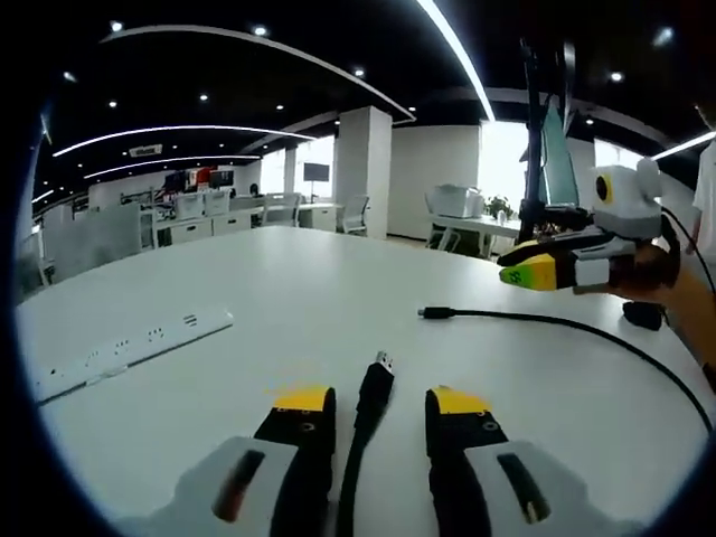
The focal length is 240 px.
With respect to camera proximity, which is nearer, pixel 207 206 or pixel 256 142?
pixel 207 206

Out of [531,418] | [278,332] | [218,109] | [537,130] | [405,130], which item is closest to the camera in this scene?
[531,418]

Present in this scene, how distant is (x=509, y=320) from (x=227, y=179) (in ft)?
17.956

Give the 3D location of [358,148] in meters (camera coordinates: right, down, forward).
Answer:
(-0.287, -2.225, 3.726)

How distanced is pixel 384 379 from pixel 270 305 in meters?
0.162

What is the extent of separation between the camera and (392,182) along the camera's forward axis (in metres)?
5.172

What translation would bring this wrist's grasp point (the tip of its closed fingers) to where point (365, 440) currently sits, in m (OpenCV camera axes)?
(-0.002, 0.033, -0.027)

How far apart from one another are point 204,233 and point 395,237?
4.132 m

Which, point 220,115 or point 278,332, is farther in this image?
point 220,115

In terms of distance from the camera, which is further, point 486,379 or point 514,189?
point 514,189

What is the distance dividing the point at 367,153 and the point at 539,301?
13.136 feet

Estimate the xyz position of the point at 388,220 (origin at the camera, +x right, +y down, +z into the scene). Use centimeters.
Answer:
(32.7, -126.6, 546.1)

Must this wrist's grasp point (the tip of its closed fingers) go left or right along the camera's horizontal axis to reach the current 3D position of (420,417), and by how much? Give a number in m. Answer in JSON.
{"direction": "right", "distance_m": 0.028}

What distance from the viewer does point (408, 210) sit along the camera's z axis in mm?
5111

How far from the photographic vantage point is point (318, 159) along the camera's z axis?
565.3 centimetres

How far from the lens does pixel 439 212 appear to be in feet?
6.695

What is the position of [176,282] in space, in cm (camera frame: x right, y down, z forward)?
(-30.8, 1.2, 26.9)

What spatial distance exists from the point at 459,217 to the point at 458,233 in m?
0.292

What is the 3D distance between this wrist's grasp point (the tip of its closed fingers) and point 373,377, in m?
0.008

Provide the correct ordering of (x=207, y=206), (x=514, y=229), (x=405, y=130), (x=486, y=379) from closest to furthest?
(x=486, y=379), (x=514, y=229), (x=207, y=206), (x=405, y=130)

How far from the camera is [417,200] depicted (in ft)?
16.166

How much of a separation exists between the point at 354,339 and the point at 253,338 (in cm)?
8.6

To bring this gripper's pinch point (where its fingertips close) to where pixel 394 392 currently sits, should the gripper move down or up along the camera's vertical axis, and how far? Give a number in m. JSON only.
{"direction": "down", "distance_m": 0.022}

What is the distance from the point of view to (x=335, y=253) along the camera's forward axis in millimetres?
462

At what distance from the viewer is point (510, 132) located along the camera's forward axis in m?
3.315

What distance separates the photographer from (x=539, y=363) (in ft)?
0.492

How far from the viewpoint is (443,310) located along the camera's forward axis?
220mm
